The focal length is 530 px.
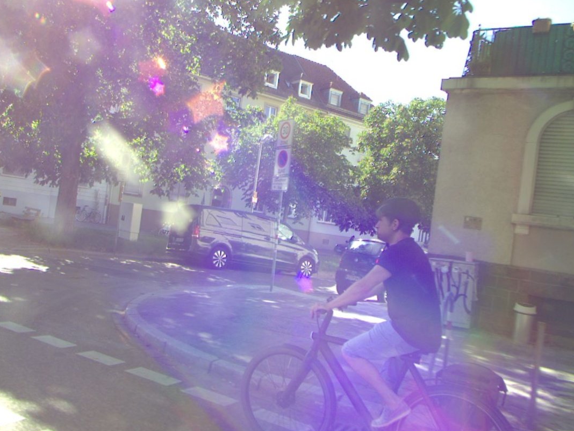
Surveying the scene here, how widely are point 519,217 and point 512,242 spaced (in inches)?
15.8

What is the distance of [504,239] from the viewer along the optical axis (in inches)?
360

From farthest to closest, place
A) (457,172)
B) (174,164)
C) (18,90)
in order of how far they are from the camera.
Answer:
(174,164) → (18,90) → (457,172)

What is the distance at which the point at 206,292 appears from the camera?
1078 cm

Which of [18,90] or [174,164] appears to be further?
[174,164]

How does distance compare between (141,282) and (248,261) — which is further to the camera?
(248,261)

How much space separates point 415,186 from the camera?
94.4 feet

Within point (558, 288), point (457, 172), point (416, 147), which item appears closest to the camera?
point (558, 288)

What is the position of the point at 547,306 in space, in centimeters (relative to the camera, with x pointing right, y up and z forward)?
(413, -141, 890)

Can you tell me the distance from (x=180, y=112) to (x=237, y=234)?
4882mm

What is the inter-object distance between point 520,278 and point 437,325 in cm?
637

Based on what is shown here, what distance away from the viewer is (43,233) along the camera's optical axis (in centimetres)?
1598

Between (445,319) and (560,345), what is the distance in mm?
6433

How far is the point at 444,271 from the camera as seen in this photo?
3249 mm

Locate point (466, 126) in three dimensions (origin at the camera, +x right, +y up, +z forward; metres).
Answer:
(3.06, 1.47, 9.50)

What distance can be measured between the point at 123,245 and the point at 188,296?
8477 millimetres

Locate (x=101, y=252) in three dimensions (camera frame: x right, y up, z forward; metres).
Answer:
(-5.74, -1.08, 15.92)

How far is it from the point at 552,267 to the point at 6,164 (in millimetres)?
16569

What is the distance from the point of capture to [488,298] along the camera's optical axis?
9114mm

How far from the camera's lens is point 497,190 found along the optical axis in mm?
9217

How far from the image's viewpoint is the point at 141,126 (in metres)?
17.6

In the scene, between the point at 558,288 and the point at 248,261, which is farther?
the point at 248,261

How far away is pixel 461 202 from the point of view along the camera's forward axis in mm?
9459
